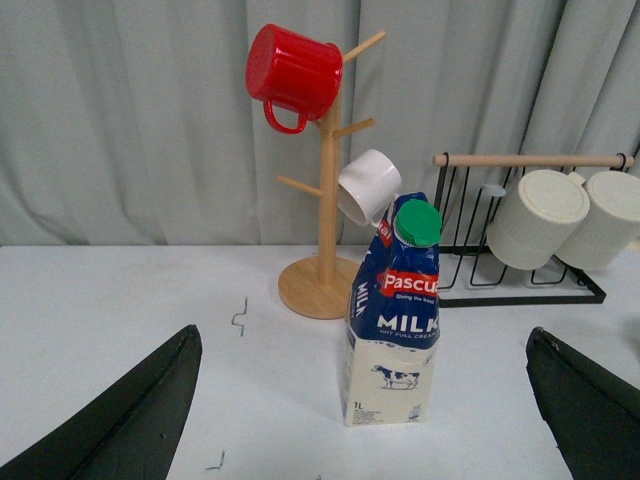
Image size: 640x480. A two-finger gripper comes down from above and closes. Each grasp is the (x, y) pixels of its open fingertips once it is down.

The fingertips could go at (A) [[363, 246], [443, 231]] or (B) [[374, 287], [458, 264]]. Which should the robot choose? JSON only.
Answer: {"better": "A", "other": "slips"}

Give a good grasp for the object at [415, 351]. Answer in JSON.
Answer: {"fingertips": [[333, 226], [454, 241]]}

